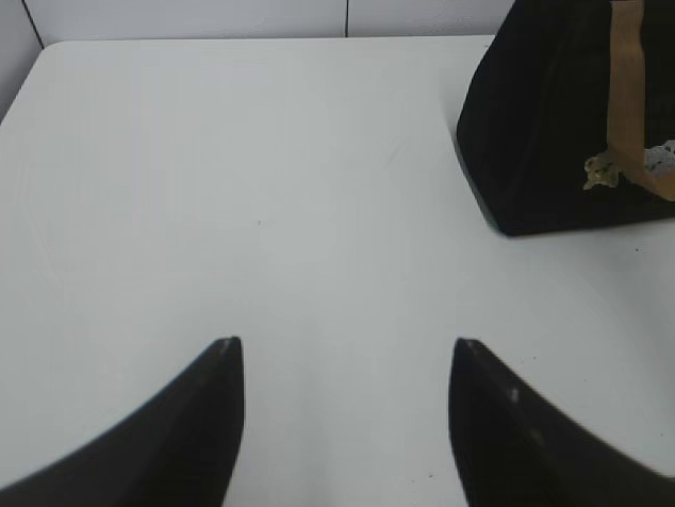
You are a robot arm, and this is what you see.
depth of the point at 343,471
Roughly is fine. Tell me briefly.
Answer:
Roughly 30cm.
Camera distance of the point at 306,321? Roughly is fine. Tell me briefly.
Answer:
I'd say 36cm.
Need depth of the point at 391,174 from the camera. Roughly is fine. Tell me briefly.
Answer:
Close to 47cm.
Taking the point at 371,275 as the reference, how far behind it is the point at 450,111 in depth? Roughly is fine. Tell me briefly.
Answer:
The gap is 15cm.
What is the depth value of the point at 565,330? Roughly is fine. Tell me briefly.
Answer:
About 36cm.
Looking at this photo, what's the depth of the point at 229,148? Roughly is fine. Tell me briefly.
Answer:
48cm.
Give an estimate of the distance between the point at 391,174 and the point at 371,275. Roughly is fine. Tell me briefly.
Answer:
roughly 12cm
